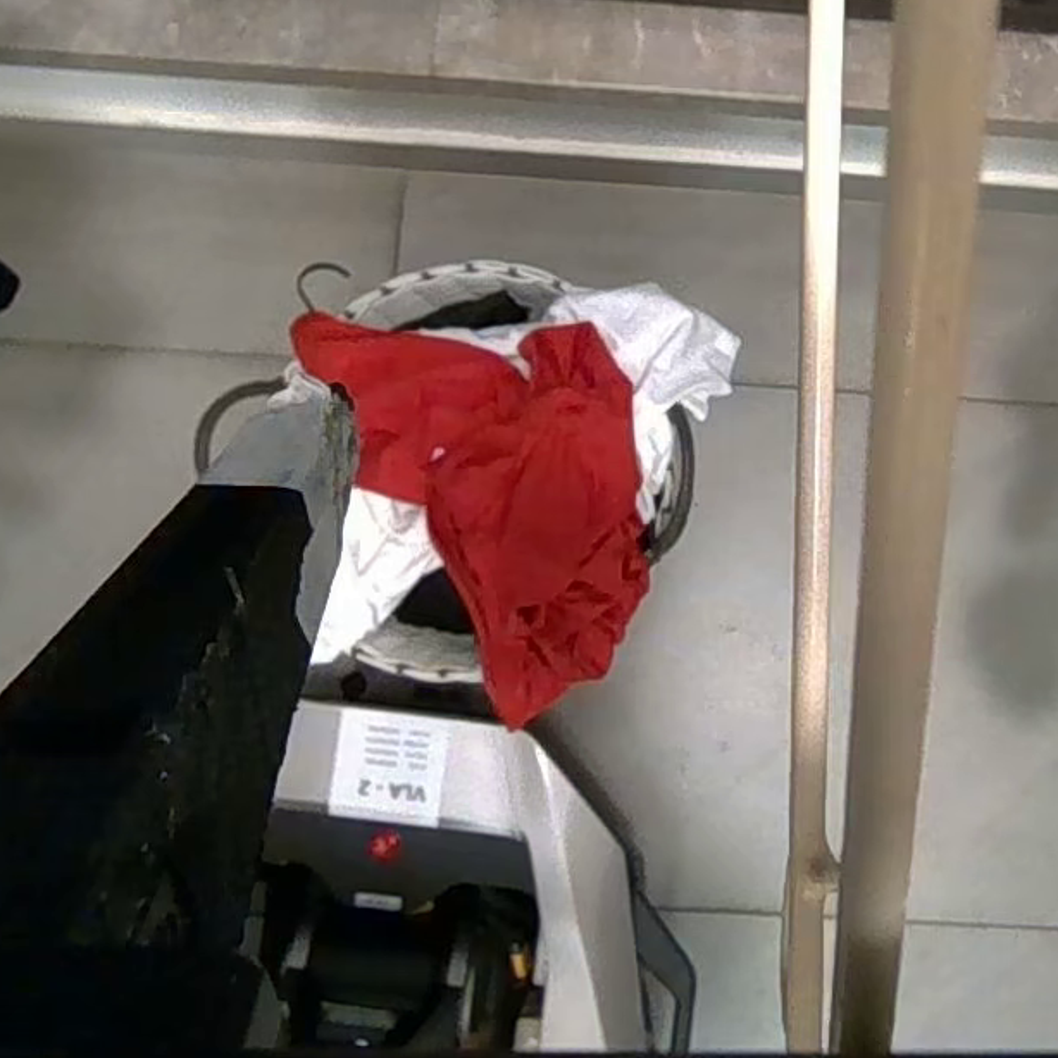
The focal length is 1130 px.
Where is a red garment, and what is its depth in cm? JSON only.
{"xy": [495, 448], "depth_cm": 89.8}
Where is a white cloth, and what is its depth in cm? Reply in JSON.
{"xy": [671, 345], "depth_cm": 94.5}
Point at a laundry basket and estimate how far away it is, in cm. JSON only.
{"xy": [472, 293], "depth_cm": 98.7}
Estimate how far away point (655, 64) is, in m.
1.061
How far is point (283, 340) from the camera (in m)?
1.291
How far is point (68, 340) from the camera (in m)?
1.291
